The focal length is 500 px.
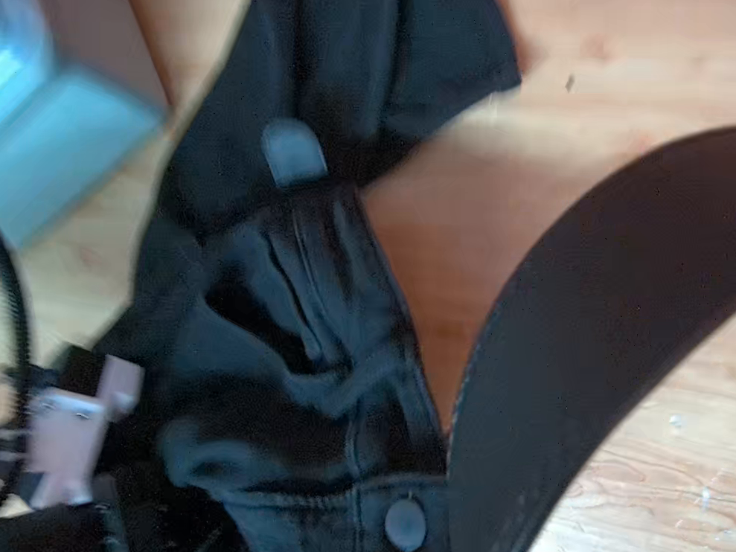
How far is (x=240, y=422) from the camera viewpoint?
0.308 metres

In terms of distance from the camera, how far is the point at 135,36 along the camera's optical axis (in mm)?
462

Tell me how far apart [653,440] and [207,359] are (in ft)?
0.917

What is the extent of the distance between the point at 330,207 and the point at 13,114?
221mm

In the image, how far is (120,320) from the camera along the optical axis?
378 millimetres

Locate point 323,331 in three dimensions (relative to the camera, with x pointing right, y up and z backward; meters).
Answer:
(-0.024, -0.032, -0.314)

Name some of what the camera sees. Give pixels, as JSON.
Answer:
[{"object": "black belt", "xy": [658, 236]}]

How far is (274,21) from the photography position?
382mm

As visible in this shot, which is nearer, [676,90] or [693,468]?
[693,468]

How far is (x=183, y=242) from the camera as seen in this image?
367 mm

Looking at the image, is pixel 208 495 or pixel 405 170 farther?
pixel 405 170

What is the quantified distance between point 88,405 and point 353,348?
0.148m

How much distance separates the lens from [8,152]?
0.417 meters

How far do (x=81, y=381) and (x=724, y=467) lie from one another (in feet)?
1.202

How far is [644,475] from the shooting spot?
26.1cm

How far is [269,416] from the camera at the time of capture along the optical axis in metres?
0.310

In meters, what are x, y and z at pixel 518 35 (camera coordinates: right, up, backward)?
(0.100, 0.146, -0.331)

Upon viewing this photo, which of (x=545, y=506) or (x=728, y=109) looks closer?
(x=545, y=506)
